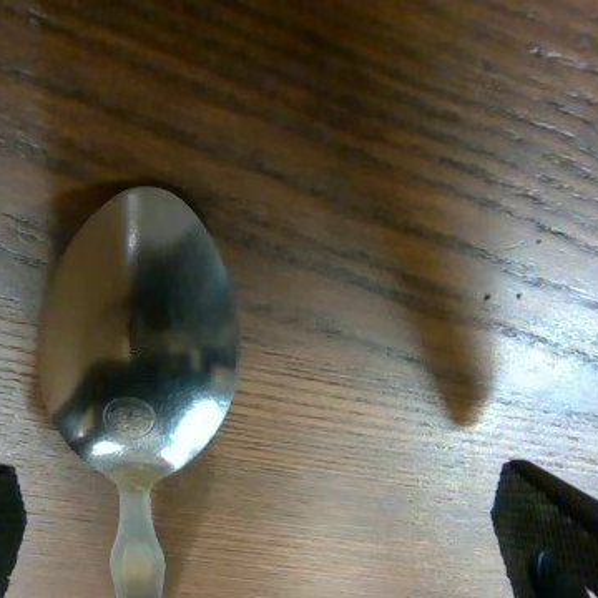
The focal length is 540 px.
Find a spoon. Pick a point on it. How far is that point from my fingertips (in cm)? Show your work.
Where the fingertips would meet: at (257, 491), depth ≈ 9.5 cm
Spoon: at (140, 321), depth ≈ 7.0 cm
Ahead = object depth − fingertip depth = 7.0 − 9.5 = -2.5 cm
Right of the fingertips ≈ -1.5 cm
Down from the fingertips ≈ -3.1 cm
Straight-line distance = √(ahead² + right² + down²) = √((-2.5)² + (-1.5)² + (-3.1)²) = 4.3 cm
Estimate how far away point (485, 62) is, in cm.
6.2
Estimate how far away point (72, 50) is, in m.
0.061
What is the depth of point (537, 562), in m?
0.082
